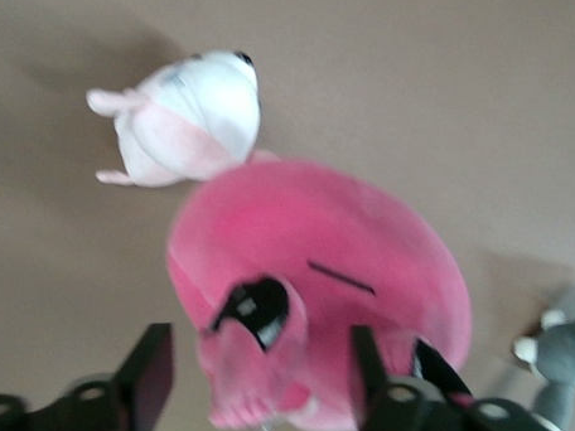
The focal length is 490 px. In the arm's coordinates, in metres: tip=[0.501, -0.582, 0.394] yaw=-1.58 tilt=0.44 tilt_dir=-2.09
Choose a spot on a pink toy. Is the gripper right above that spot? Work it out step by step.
Pink toy: pixel (290, 252)
Going straight down, the gripper lands at: (259, 366)
Gap right in the picture: about 0.024 m
Gap up in the picture: about 0.025 m
Picture right, in the arm's axes = (cos(yaw), sin(yaw)) = (cos(-1.58), sin(-1.58)) = (-0.009, -1.000)
Picture up, in the arm's axes = (-sin(yaw), cos(yaw)) = (1.000, -0.009)
Move = gap right * picture right + gap up * picture up = 0.024 * (-0.009, -1.000) + 0.025 * (1.000, -0.009) = (0.025, -0.024) m
Goal = tip + move = (0.501, -0.582) + (0.025, -0.024) = (0.526, -0.606) m
Distance to move = sqrt(0.025^2 + (-0.024)^2) = 0.035 m
Lined up (within 0.02 m)? 0.035 >= 0.02, so no
